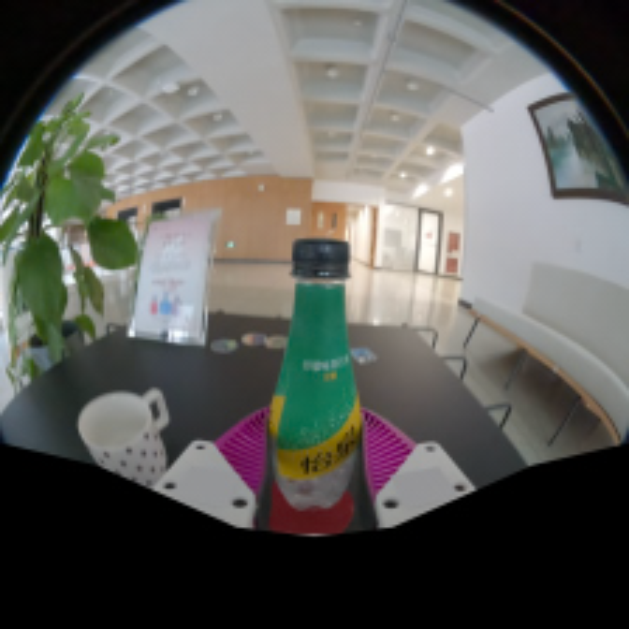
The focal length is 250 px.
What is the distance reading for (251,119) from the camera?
117.24 inches

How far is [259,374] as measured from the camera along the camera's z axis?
0.42 metres

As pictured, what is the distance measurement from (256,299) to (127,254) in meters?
2.69

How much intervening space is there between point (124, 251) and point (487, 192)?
3590 millimetres

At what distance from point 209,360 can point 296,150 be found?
547.7 centimetres

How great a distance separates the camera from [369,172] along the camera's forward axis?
610.9cm

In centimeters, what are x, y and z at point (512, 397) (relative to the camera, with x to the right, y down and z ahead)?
(107.8, 45.6, 93.9)

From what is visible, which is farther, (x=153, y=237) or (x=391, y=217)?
(x=391, y=217)

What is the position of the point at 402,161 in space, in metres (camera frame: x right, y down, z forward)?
(2.154, -3.718, 4.870)

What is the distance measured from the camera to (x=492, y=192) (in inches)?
84.46

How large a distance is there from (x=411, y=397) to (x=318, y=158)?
6582mm

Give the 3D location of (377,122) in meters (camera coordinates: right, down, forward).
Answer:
(1.169, -3.556, 3.389)

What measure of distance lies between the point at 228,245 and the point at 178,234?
6890 mm

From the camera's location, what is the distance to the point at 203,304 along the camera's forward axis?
20.85 inches

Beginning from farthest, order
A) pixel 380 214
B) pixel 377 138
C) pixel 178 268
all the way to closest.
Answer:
pixel 380 214 > pixel 377 138 > pixel 178 268

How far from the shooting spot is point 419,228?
639.9cm

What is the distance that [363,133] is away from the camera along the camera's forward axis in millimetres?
3619

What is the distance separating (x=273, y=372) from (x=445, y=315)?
3.15 metres

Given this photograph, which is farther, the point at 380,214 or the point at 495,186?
the point at 380,214

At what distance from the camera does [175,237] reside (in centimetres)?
53.9

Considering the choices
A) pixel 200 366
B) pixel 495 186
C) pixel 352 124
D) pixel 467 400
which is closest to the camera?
pixel 467 400

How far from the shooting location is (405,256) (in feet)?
21.55

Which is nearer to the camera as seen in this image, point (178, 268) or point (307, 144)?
point (178, 268)
